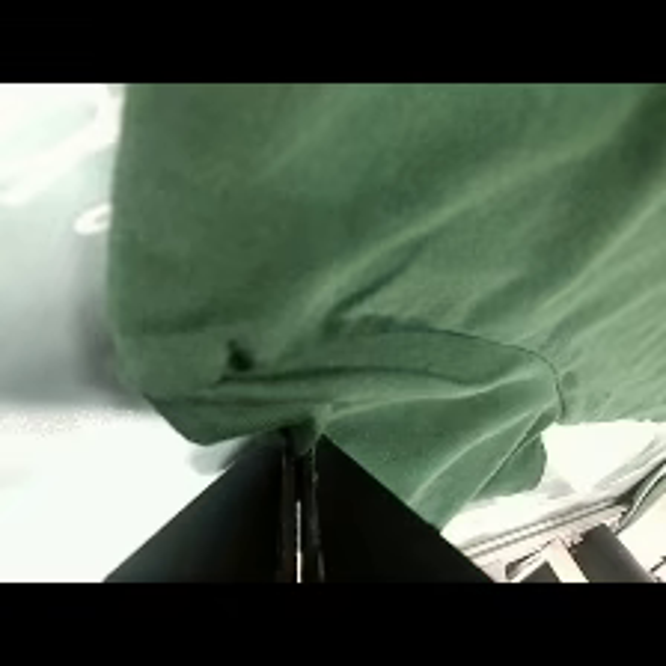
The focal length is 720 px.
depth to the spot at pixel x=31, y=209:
10 cm
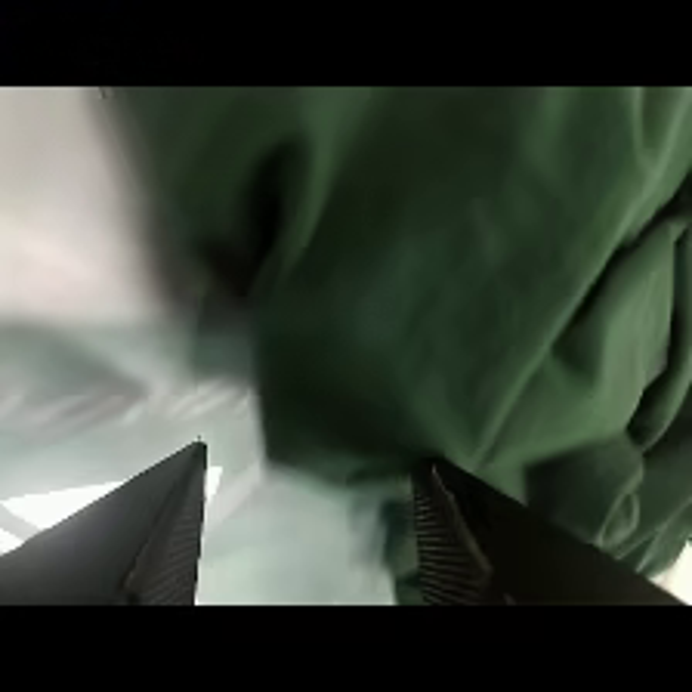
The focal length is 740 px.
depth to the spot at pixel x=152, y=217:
16 cm
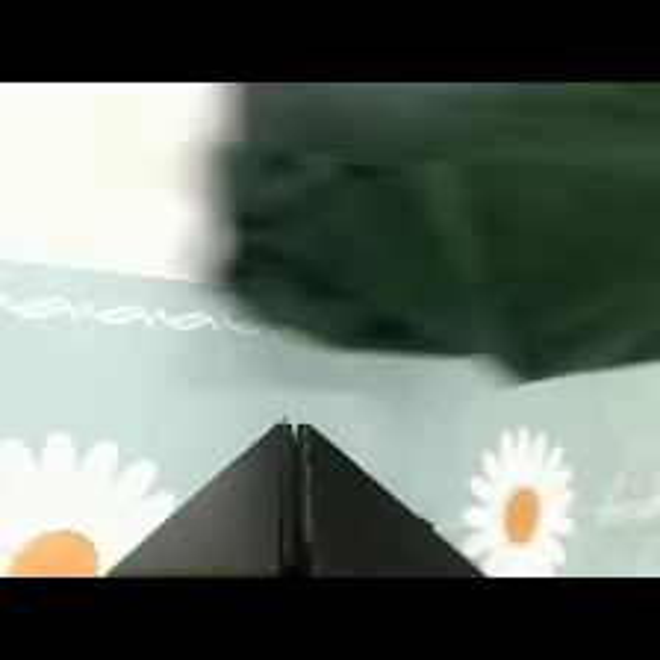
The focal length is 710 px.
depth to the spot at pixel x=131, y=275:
32 cm
